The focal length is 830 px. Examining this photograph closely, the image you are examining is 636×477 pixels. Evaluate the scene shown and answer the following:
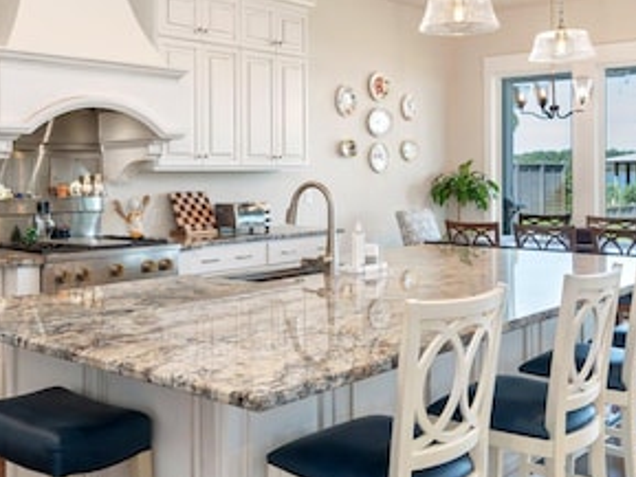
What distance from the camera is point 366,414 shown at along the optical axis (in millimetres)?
2696

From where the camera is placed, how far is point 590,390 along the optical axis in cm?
264

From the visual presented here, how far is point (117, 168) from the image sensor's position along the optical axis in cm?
516

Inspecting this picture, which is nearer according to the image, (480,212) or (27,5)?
(27,5)

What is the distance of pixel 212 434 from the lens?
217cm

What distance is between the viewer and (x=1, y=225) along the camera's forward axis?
4652 mm

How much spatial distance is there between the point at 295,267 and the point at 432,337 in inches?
148

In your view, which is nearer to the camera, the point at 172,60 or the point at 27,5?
the point at 27,5

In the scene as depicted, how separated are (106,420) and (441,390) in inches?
50.2

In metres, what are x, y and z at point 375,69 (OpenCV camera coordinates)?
(0.51, -1.52, 7.42)

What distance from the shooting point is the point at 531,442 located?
252 cm

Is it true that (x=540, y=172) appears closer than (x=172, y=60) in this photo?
No

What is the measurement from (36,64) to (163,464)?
2.59 metres

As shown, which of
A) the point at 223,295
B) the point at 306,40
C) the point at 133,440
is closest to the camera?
the point at 133,440

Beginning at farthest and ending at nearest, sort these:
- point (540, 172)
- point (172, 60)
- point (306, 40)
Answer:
point (540, 172) → point (306, 40) → point (172, 60)

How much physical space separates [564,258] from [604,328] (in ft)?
5.92

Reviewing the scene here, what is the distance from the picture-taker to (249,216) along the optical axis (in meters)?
5.93

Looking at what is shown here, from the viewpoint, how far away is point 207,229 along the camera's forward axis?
579 cm

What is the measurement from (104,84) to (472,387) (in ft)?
8.81

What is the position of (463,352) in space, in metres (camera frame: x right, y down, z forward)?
(0.35, 0.27, 2.07)

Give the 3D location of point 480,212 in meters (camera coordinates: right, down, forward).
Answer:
(1.58, -0.27, 8.28)

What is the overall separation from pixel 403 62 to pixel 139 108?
3.66 meters

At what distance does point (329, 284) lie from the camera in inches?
125
